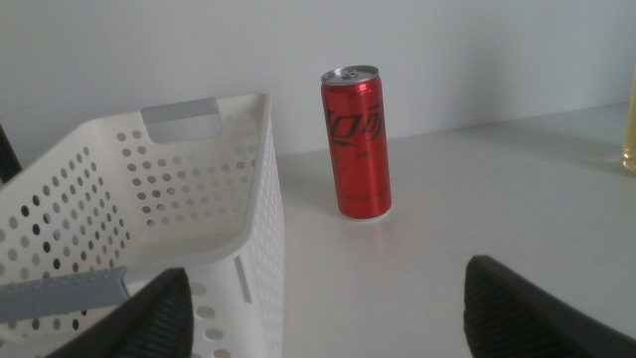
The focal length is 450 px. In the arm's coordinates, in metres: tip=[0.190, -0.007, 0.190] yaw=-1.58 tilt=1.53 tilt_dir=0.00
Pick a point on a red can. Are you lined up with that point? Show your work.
Red can: pixel (355, 142)
Where the gripper would land if lowered straight down: below the picture
Error right in the picture ≈ 0.021 m
Error up in the picture ≈ 0.289 m
Picture right, in the arm's axes = (cos(yaw), sin(yaw)) = (cos(-1.58), sin(-1.58)) = (-0.009, -1.000)
Picture up, in the arm's axes = (-sin(yaw), cos(yaw)) = (1.000, -0.009)
Move = error right × picture right + error up × picture up = 0.021 × (-0.009, -1.000) + 0.289 × (1.000, -0.009) = (0.289, -0.024) m
Target = tip + move = (0.190, -0.007) + (0.289, -0.024) = (0.479, -0.031) m
Length of the move = √(0.289² + (-0.024)²) = 0.290 m
Lined up (within 0.02 m)? 0.290 ≥ 0.02, so no
